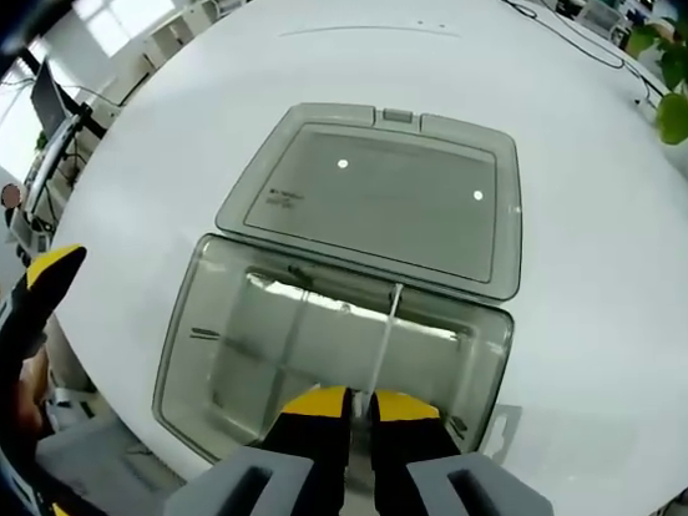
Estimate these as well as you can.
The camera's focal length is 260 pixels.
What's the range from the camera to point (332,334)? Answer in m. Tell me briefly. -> Point (332,334) has a depth from the camera of 0.146 m.
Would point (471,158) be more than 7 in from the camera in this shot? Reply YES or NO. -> NO
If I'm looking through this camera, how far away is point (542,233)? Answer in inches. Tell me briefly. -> Seen from the camera, point (542,233) lies at a depth of 5.6 in.
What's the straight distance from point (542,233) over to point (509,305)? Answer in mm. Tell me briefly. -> A straight line from point (542,233) to point (509,305) would be 60 mm long.
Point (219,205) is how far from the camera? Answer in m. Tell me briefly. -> Relative to the camera, point (219,205) sits at a depth of 0.200 m.
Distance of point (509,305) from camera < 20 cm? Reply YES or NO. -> YES
